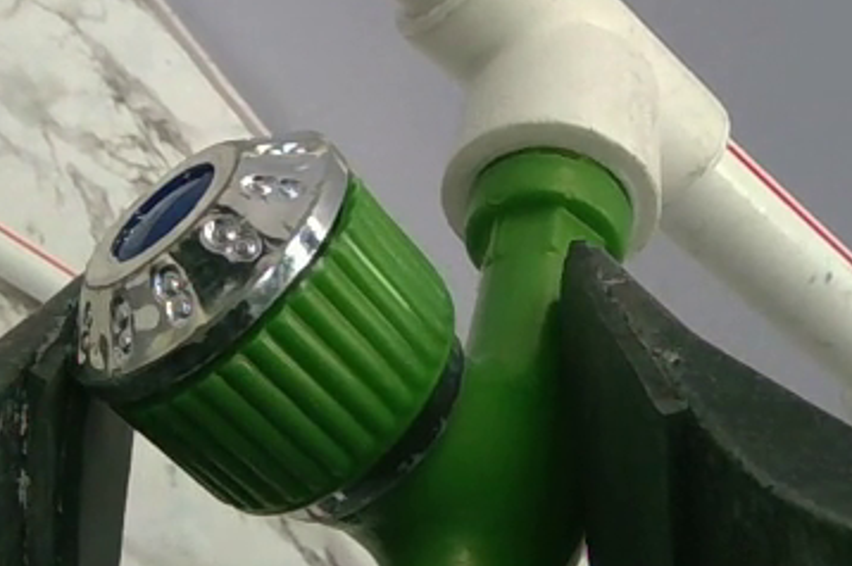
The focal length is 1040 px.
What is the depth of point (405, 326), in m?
0.11
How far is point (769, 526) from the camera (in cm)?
6.1
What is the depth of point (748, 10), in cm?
60.6
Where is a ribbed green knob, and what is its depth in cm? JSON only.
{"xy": [270, 355], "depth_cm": 10.4}
